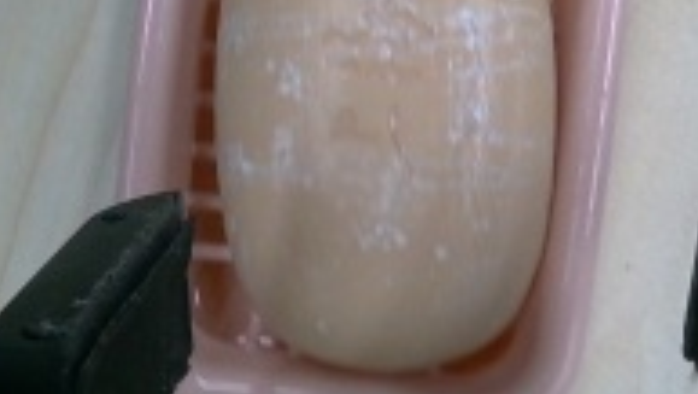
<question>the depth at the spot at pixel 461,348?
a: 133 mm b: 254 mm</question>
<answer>a</answer>
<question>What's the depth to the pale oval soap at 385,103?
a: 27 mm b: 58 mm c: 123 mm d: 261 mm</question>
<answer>c</answer>
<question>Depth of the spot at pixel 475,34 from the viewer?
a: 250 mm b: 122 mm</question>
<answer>b</answer>
